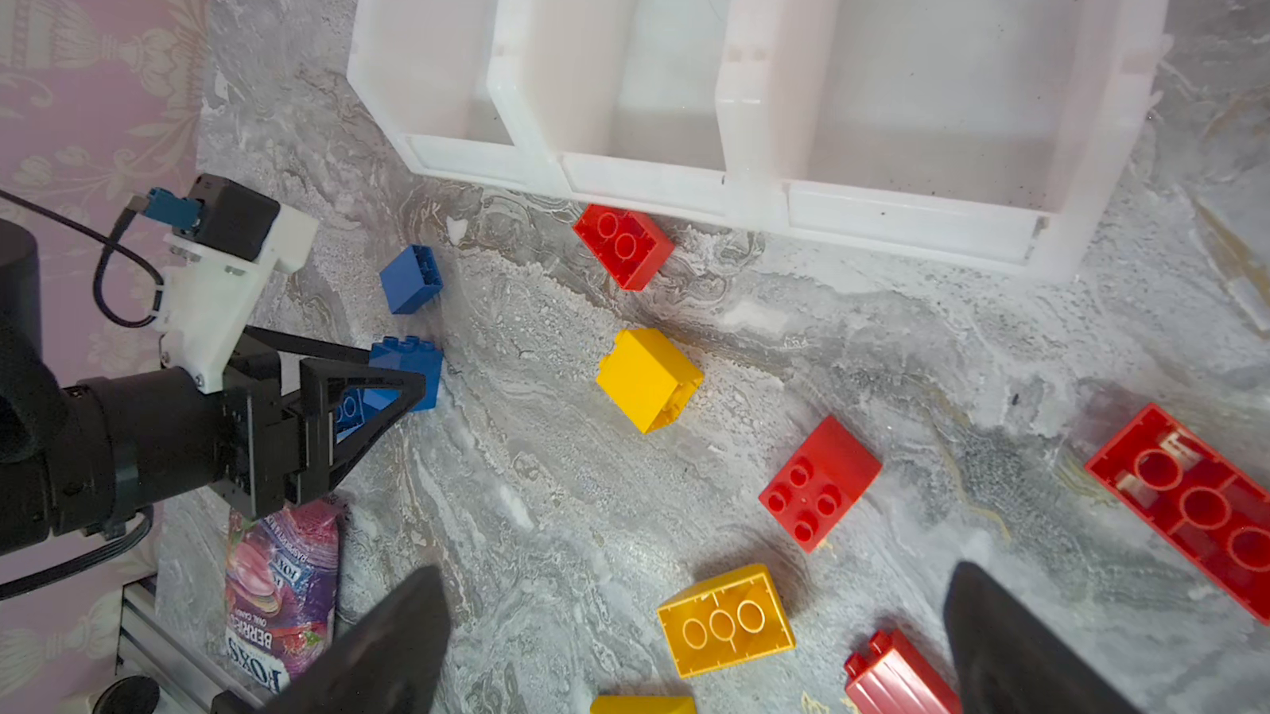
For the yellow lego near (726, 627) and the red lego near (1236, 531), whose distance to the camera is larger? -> the yellow lego
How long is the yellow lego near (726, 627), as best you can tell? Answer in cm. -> approx. 6.0 centimetres
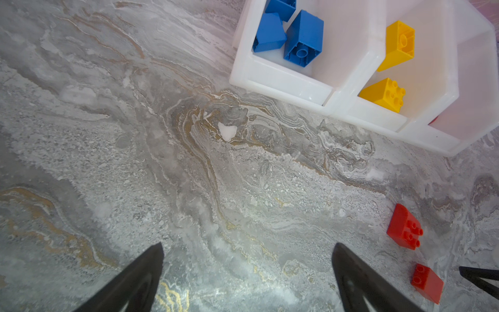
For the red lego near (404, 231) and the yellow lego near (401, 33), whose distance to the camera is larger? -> the red lego
